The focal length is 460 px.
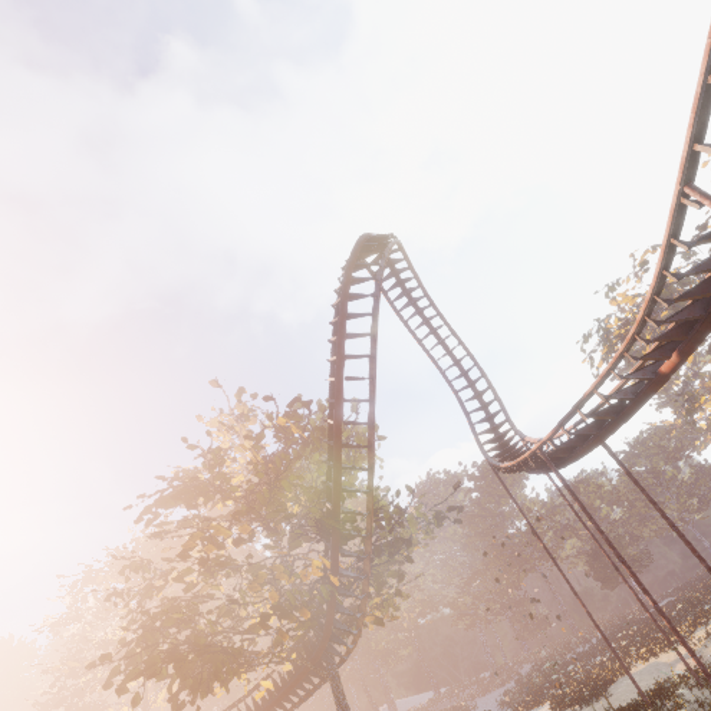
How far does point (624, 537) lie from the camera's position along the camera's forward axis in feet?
170

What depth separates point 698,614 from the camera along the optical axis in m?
29.7

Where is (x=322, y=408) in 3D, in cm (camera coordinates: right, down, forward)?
(-178, 299, 2558)

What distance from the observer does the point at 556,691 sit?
1280 inches

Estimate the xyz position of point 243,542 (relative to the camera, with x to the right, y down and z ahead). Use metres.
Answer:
(-4.76, 8.05, 19.82)

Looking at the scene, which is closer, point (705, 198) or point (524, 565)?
point (705, 198)

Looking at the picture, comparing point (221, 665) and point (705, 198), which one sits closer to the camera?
point (705, 198)

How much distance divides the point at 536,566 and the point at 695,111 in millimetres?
70817

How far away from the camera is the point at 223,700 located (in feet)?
176

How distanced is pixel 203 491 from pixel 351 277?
12.1 m

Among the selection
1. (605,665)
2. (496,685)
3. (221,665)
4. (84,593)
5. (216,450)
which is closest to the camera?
(221,665)

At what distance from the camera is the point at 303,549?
6655 centimetres

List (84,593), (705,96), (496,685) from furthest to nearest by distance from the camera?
(496,685) → (84,593) → (705,96)

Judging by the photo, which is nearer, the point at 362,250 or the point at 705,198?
the point at 705,198

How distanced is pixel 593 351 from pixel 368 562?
35.0 metres

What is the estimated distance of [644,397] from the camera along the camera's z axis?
12580mm

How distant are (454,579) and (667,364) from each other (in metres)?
76.1

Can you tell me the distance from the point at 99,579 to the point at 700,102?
55.9 m

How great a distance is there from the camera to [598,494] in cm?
7508

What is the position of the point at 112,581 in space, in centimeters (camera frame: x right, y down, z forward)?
(-2429, 2276, 4691)

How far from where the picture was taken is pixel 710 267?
28.9 feet

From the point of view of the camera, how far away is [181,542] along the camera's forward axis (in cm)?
5069

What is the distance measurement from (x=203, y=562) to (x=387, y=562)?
26.7ft
